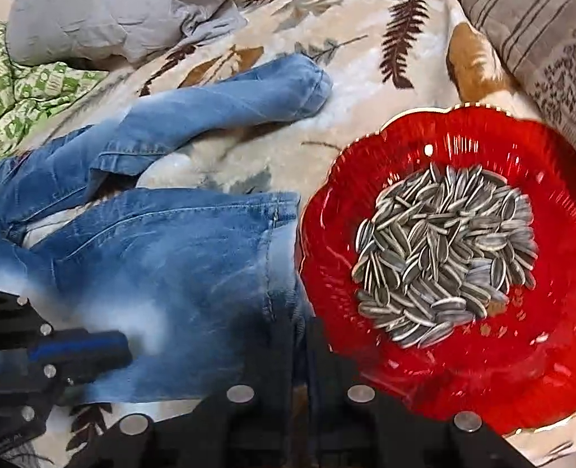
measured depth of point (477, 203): 20.3 centimeters
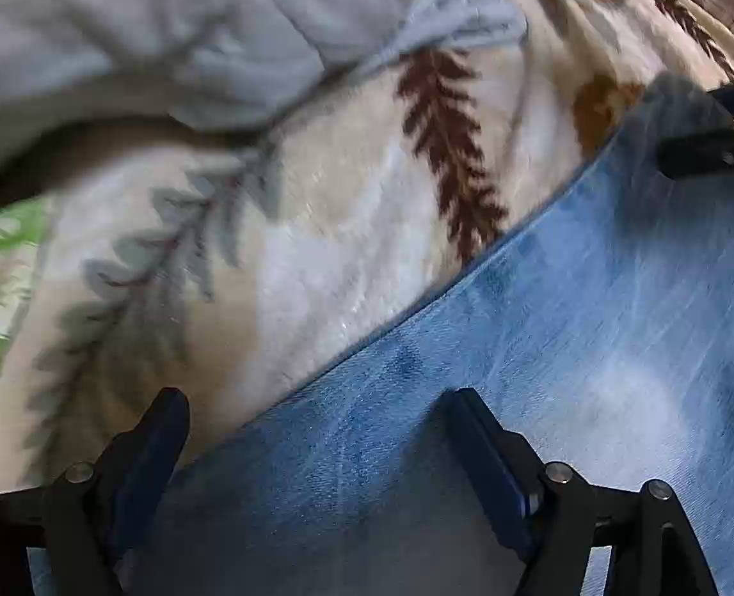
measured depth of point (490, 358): 12.5 centimeters
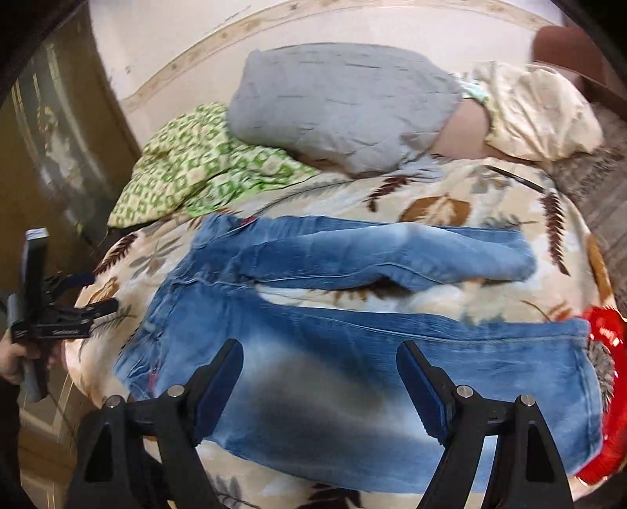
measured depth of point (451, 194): 36.6 centimeters
